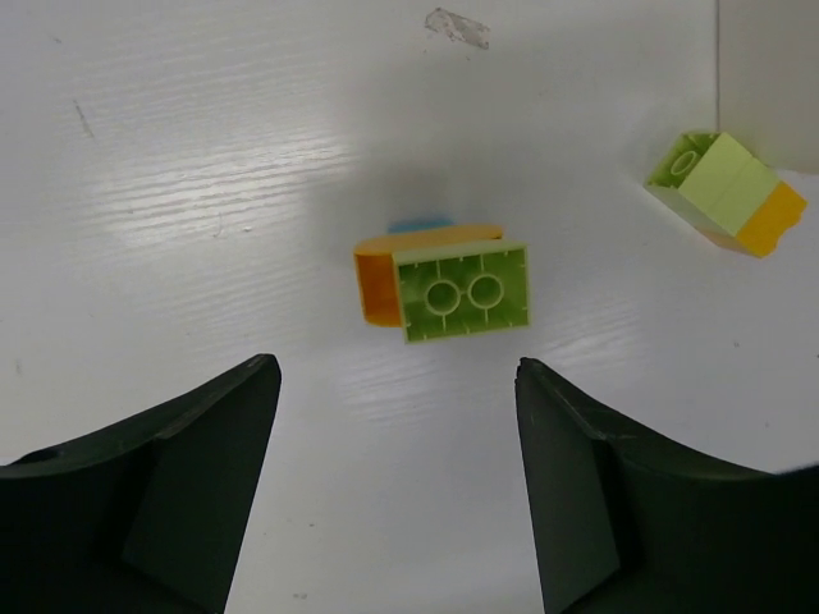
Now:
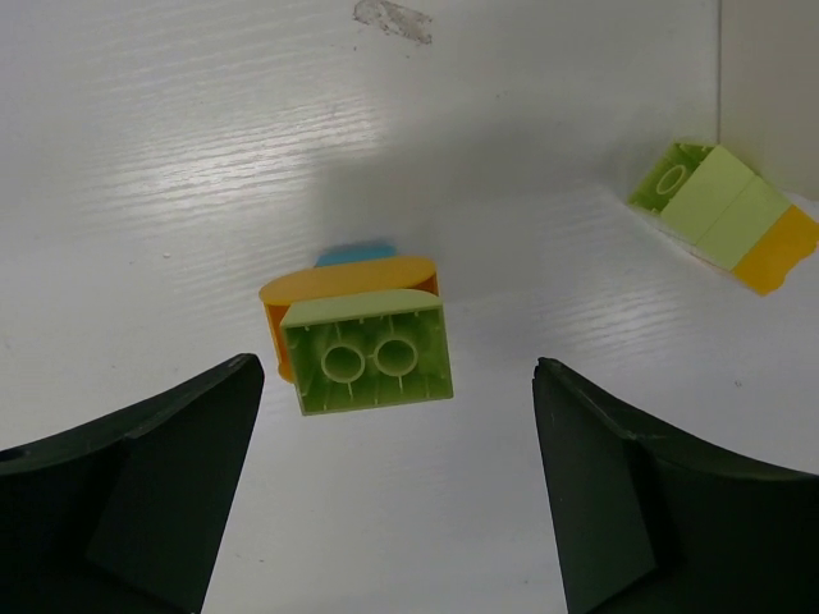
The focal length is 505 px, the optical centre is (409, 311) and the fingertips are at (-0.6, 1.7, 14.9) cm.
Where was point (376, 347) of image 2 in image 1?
[470, 284]
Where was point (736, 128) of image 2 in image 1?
[733, 122]
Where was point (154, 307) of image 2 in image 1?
[232, 277]
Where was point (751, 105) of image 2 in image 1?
[747, 101]
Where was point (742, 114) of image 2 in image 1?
[739, 109]
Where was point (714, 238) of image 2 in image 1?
[721, 208]
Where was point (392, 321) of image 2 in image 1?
[482, 261]
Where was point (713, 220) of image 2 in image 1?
[720, 193]
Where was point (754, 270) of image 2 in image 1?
[753, 236]
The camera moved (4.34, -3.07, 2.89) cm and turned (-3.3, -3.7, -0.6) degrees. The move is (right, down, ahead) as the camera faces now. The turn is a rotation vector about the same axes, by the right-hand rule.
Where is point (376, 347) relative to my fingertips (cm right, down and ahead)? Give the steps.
Match in image 1: (470, 284)
Lens distortion: small
Corrected for the turn = (470, 284) rotated by (3.3, 3.7, 0.6) degrees = (504, 255)
Disparity in x = 504 − 376 = 128 px
Pixels from centre = 504 − 409 = 95 px
Depth = (focal length × move right − pixels from centre × move ahead) ÷ disparity = (505 × 4.34 − 95 × 2.89) ÷ 128 = (2191.7 − 274.55) ÷ 128 = 1917.15 ÷ 128 = 15.0 cm
Right of the camera = (x − centre x) × depth ÷ focal length = (376 − 409) × 15.0 ÷ 505 = -1.0 cm
Down from the camera = (y − centre y) × depth ÷ focal length = (347 − 311) × 15.0 ÷ 505 = 1.1 cm
From the fingertips = (right, down, depth) − fingertips = (-1.0, 1.1, 15.0) − (-0.6, 1.7, 14.9) = (-0.4, -0.6, 0.1) cm
Would the fingertips close on that exact spot? yes
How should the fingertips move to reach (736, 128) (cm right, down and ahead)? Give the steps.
Match in image 1: (733, 122)
Lens distortion: small
Corrected for the turn = (733, 122) rotated by (3.3, 3.7, 0.6) degrees = (792, 82)
Disparity in x = 792 − 736 = 56 px
Pixels from centre = 792 − 409 = 383 px
Depth = (focal length × move right − pixels from centre × move ahead) ÷ disparity = (505 × 4.34 − 383 × 2.89) ÷ 56 = (2191.7 − 1106.87) ÷ 56 = 1084.83 ÷ 56 = 19.4 cm
Right of the camera ≈ 12.8 cm
Down from the camera ≈ -7.1 cm
From the fingertips = (right, down, depth) − fingertips = (12.8, -7.1, 19.4) − (-0.6, 1.7, 14.9) = (13.4, -8.8, 4.5) cm
Would the fingertips close on that exact spot? no
